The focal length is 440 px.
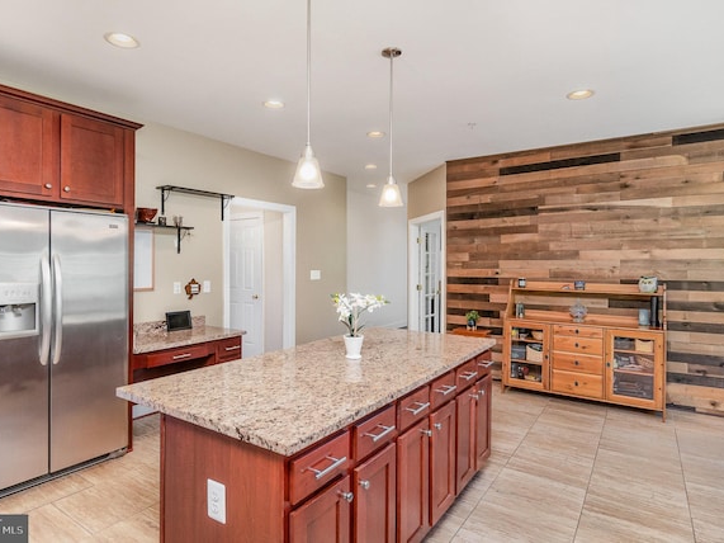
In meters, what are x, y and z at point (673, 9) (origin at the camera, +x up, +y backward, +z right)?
(1.26, -2.18, 1.50)

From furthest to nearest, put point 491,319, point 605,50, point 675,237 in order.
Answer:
point 491,319
point 675,237
point 605,50

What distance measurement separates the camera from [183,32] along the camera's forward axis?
2.32 metres

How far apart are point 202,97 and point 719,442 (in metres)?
4.75

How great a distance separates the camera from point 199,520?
156cm

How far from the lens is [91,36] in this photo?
2342 millimetres

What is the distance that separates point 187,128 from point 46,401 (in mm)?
2509

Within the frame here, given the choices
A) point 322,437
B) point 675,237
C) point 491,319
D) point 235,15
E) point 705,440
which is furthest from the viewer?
point 491,319

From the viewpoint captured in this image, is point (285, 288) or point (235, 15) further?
point (285, 288)

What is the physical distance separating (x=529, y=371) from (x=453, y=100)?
2827 millimetres

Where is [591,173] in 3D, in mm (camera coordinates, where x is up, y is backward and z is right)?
(995, -4538, 2320)

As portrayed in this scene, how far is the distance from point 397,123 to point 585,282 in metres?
2.49

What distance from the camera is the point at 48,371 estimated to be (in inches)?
102

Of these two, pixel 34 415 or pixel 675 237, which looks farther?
pixel 675 237

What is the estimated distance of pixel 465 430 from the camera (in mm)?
2563

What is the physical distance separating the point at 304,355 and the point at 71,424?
1637mm

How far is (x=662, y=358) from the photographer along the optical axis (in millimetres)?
3941

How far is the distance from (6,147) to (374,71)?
7.30ft

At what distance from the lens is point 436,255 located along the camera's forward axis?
7.12 m

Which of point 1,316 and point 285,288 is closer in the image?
point 1,316

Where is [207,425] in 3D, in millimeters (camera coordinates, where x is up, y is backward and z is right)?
(-509, -1434, -512)

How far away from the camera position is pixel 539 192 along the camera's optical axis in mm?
4804

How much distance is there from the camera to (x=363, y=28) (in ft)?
7.57
